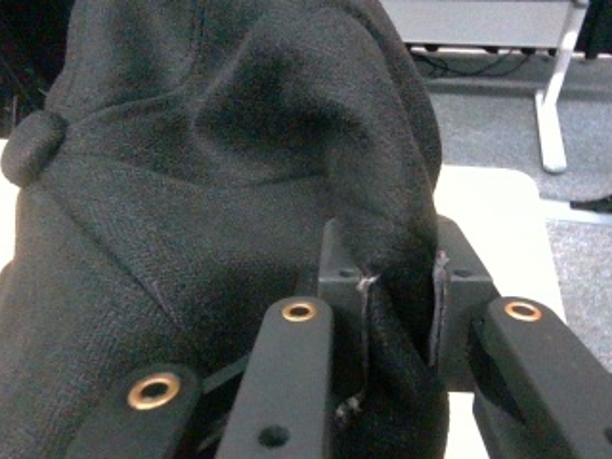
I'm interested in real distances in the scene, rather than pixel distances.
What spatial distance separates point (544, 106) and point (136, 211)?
174.3 cm

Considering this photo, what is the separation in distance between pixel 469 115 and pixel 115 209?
166.8cm

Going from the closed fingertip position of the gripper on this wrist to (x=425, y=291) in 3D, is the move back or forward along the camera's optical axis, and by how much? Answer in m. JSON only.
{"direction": "back", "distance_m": 0.026}

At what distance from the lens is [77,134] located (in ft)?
0.397

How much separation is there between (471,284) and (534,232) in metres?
0.339

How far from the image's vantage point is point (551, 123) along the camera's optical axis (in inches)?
55.88

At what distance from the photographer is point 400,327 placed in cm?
8.3

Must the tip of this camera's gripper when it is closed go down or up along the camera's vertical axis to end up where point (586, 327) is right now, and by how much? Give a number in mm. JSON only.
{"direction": "down", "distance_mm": 227}

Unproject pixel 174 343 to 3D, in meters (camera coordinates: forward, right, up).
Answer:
(0.094, -0.028, -0.025)

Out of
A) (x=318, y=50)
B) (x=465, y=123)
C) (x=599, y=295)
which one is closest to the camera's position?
(x=318, y=50)

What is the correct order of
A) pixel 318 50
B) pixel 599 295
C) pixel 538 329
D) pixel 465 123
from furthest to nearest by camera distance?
1. pixel 465 123
2. pixel 599 295
3. pixel 318 50
4. pixel 538 329

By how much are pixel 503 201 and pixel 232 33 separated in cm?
35.7

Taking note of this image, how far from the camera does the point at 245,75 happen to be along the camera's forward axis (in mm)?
104

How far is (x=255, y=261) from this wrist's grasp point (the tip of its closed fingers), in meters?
0.033

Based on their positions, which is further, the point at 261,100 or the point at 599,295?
the point at 599,295

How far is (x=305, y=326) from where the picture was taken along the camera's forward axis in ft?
0.233

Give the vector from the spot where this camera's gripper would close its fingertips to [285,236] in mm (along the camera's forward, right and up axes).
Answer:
(6, -25, 5)

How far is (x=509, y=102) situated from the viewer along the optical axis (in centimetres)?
160.3

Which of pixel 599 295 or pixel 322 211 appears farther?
pixel 599 295

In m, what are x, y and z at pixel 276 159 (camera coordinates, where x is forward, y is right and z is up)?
(0.119, -0.008, 0.020)

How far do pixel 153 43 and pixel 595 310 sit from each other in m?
1.135

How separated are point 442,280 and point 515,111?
173.1 cm

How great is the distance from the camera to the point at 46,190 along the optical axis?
11.6 cm

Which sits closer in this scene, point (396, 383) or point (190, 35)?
point (396, 383)

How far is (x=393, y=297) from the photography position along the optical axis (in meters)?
0.084

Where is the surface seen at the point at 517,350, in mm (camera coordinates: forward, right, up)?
(61, 33, -19)

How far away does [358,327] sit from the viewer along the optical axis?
0.265 feet
